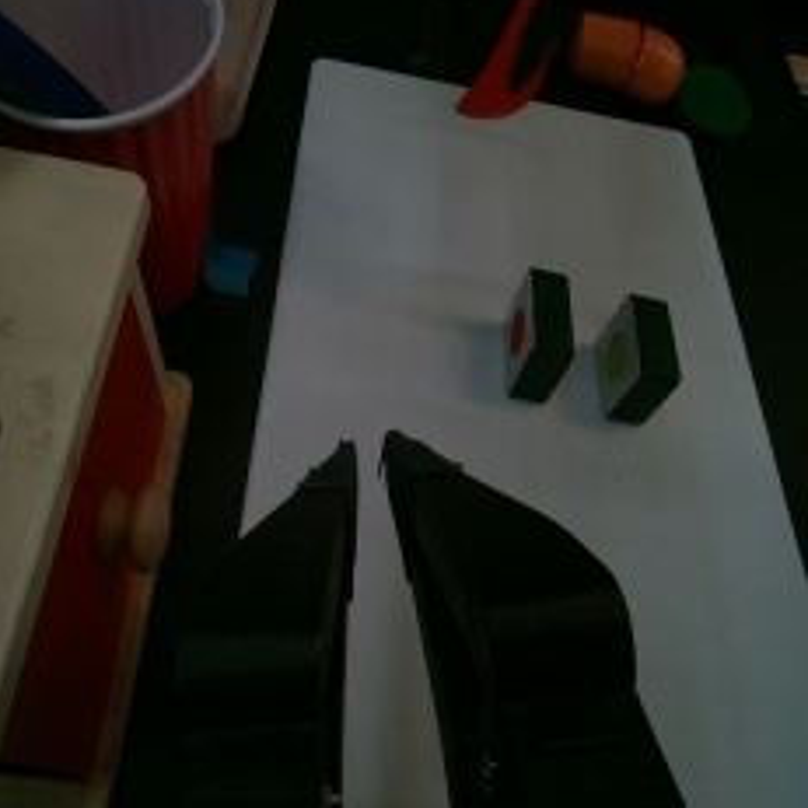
For a person facing the camera, which one is on their right, the blue toy knife located at (5, 64) or the red toy knife located at (515, 50)?
The blue toy knife.
Sweeping across the picture rightward, which of the glossy red plastic cup or the red toy knife located at (515, 50) gets touched last?
The red toy knife.
Suppose the planner mirrors the frame horizontally. Which side, right or left, holds the glossy red plastic cup?
Right.
Of the red toy knife located at (515, 50) and the glossy red plastic cup, is the red toy knife located at (515, 50) the one that isn't nearer the camera?
Yes.
